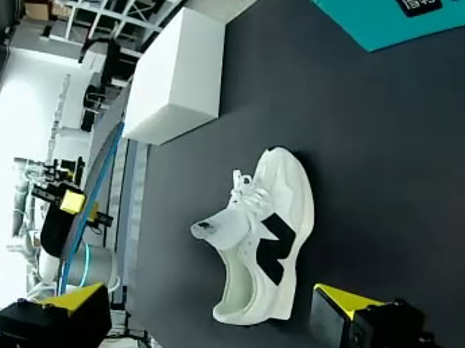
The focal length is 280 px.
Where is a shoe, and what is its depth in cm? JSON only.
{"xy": [262, 239], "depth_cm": 39.9}
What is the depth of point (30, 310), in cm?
6.7
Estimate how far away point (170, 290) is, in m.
0.79
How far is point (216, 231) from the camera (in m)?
0.38
